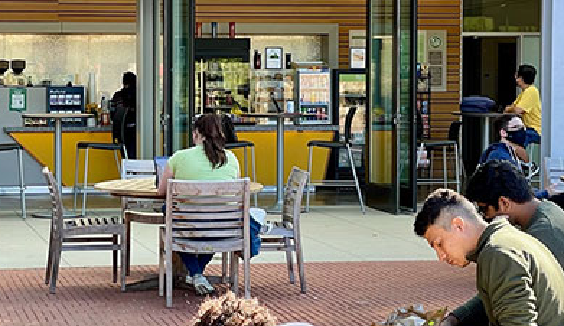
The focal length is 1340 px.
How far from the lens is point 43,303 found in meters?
8.46

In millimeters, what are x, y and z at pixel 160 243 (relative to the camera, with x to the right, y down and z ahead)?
(-783, 518, 8624)

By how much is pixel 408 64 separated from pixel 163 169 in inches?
236

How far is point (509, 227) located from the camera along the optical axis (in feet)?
14.1

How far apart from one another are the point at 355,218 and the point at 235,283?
5.49m

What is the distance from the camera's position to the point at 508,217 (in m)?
5.03

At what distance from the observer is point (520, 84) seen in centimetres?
1360

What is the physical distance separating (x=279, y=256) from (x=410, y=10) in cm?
427

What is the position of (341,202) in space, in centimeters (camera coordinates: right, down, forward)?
(70, 47, 1594)

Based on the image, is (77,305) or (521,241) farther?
(77,305)

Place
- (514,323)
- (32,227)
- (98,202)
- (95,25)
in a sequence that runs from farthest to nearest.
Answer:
(95,25), (98,202), (32,227), (514,323)

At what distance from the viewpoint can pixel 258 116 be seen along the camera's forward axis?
48.1 ft

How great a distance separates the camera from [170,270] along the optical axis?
8.34m

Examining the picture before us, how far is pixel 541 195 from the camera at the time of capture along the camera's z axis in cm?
858

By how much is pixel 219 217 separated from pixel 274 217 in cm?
557

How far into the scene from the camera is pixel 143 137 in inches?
590

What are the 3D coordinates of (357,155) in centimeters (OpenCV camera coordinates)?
(96, -10, 1731)

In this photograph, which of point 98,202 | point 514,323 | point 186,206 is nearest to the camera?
point 514,323

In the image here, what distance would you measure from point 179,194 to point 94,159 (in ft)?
27.9

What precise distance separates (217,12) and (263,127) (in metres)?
4.69

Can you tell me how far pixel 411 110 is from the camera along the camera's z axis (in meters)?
14.4

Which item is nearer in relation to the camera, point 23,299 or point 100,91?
point 23,299

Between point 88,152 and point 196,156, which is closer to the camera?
point 196,156
